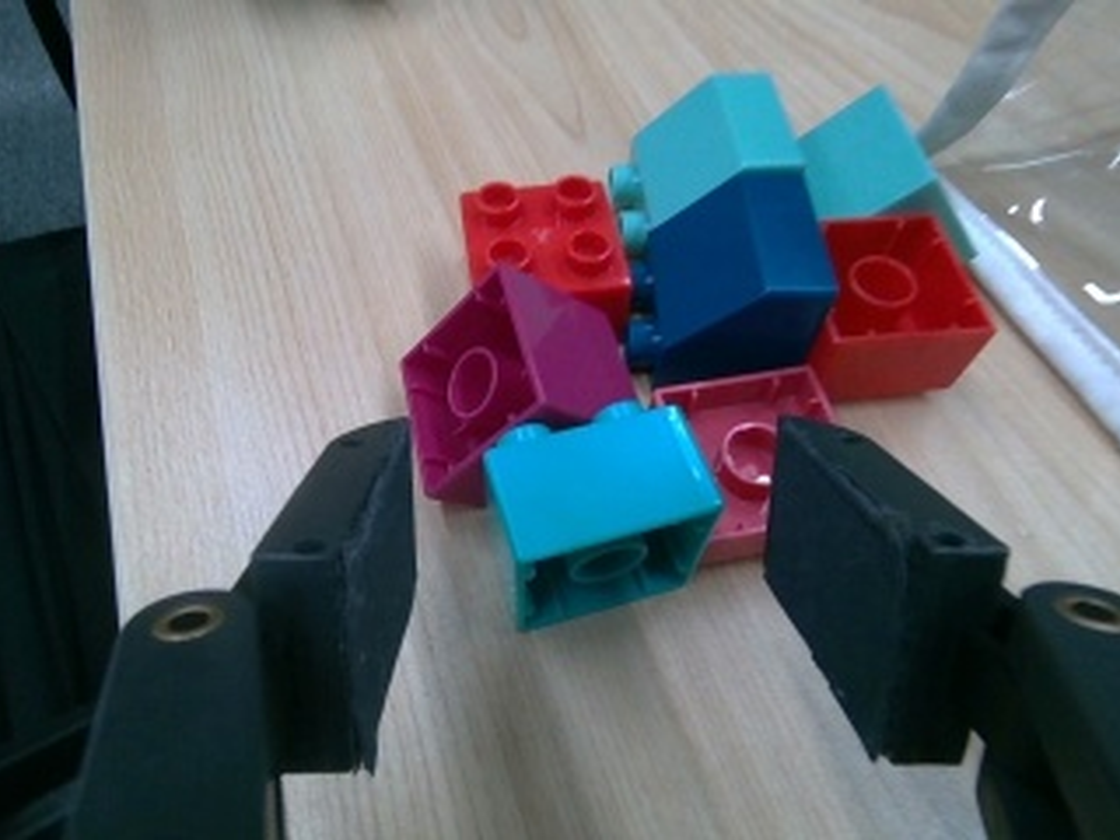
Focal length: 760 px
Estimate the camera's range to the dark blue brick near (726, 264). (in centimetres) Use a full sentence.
The dark blue brick near (726, 264) sits 14.3 centimetres from the camera.
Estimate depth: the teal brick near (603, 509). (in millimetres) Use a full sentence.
The teal brick near (603, 509) is at a depth of 110 millimetres.
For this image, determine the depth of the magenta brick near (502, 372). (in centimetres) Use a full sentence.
From the lens, the magenta brick near (502, 372) is about 12.8 centimetres away.
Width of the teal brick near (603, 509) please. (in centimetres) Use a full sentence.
The physical width of the teal brick near (603, 509) comes out to 3.1 centimetres.
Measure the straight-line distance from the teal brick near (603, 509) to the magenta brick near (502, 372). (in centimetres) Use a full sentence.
The 3D distance between the teal brick near (603, 509) and the magenta brick near (502, 372) comes to 3.2 centimetres.
